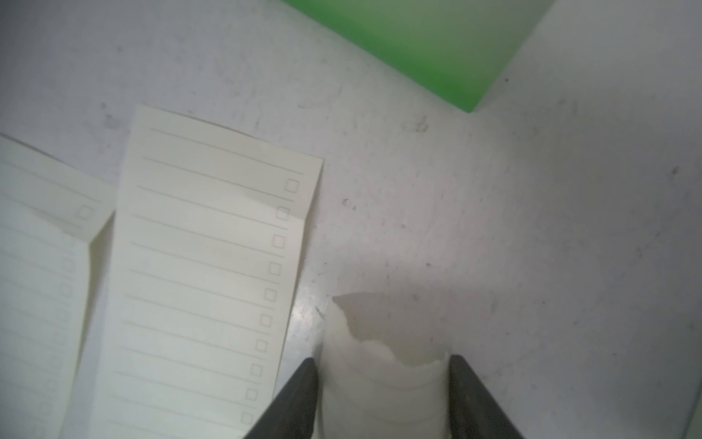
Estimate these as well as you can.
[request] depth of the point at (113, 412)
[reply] It's 9 cm away.
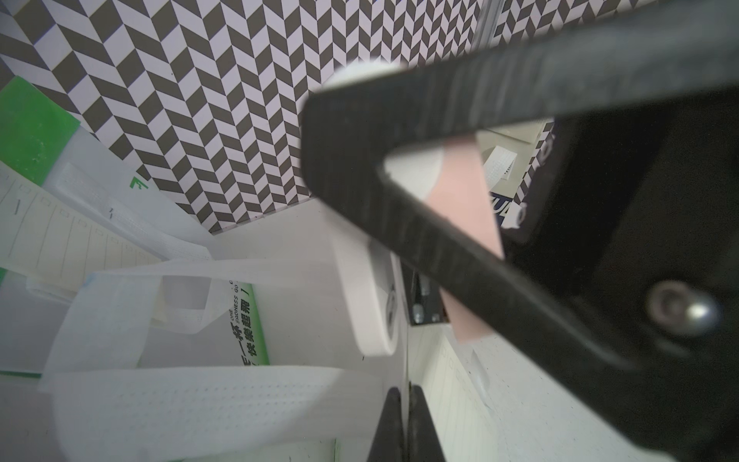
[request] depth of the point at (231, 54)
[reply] It's 35 cm away.
